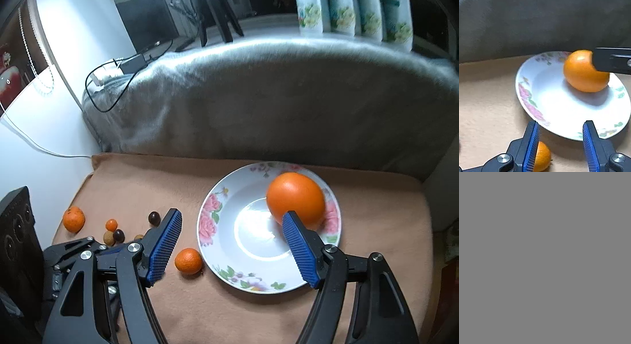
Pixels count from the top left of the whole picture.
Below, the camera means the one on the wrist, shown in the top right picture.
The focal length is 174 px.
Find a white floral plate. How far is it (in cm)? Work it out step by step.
Location: (542, 90)
Opposite edges: (516, 73), (627, 123)
Size in the image = √((627 − 516)² + (123 − 73)²) = 122 px
True size ≈ 17.6 cm
Distance = focal length × true size ÷ size in the image = 174 × 17.6 ÷ 122 = 25.1 cm
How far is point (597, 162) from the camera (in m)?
0.078
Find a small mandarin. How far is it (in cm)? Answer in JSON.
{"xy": [542, 157], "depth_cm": 17.4}
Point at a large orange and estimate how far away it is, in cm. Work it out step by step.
Location: (585, 71)
Opposite edges: (569, 54), (599, 91)
Size in the image = √((599 − 569)² + (91 − 54)²) = 48 px
True size ≈ 7.3 cm
Distance = focal length × true size ÷ size in the image = 174 × 7.3 ÷ 48 = 26.5 cm
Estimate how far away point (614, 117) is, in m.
0.245
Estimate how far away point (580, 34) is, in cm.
32.0
